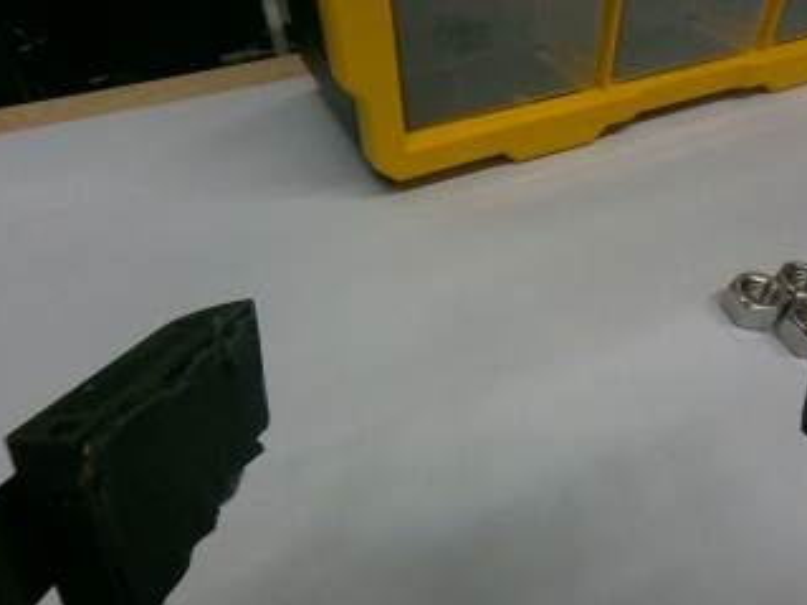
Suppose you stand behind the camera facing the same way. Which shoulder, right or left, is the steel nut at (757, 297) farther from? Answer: left
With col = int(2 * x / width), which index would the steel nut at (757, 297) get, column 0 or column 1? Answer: column 1
